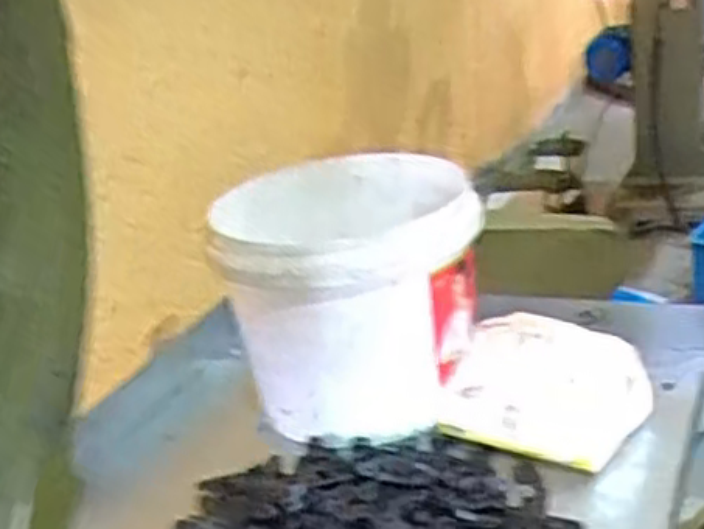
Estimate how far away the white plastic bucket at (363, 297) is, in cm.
72.9
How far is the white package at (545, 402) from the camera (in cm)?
65.7
